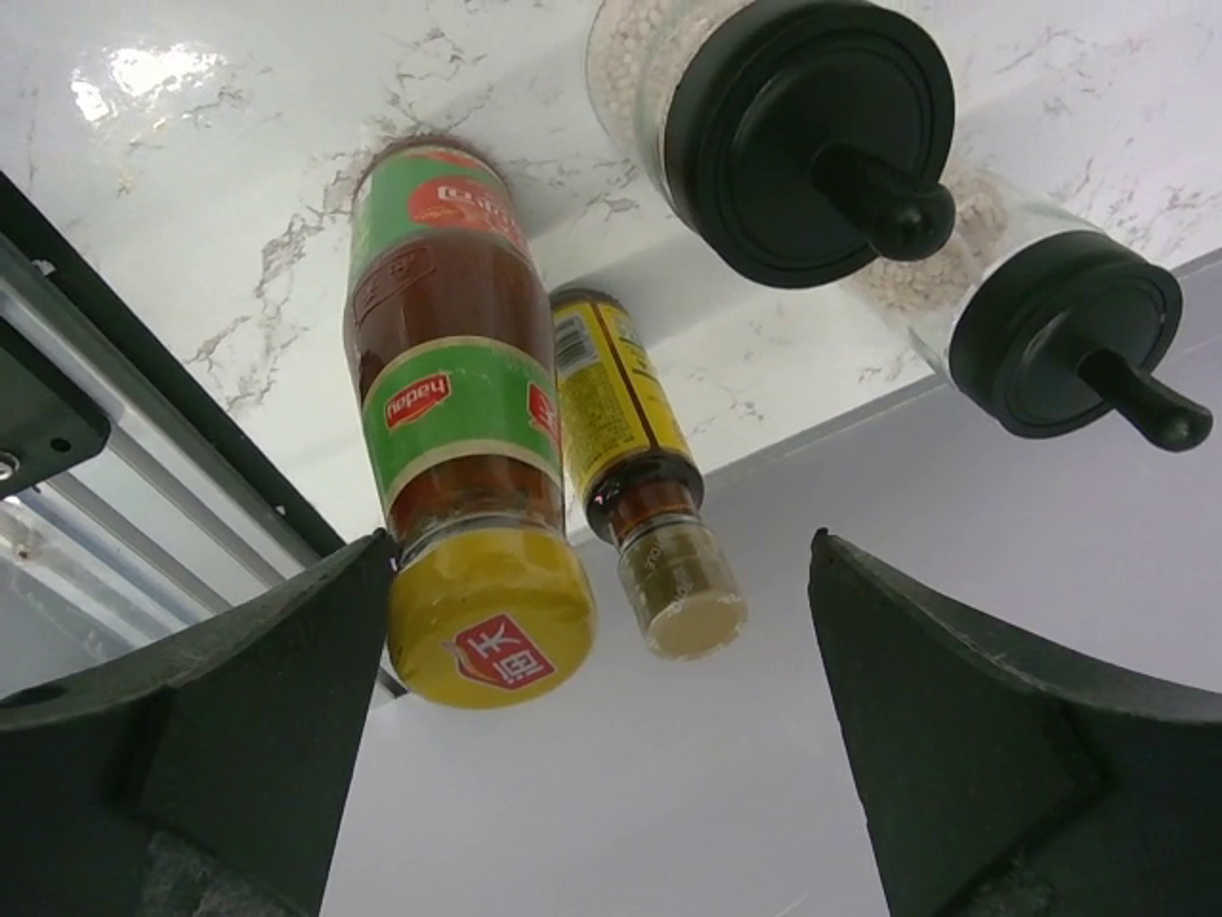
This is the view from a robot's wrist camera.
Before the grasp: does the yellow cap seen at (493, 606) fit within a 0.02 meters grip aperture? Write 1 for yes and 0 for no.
0
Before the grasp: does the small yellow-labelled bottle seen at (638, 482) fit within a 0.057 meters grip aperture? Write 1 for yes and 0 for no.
1
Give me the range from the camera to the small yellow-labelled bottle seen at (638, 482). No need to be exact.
21 centimeters
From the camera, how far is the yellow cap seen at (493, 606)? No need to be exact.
11 centimeters
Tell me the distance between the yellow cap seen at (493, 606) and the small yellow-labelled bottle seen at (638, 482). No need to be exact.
11 centimeters
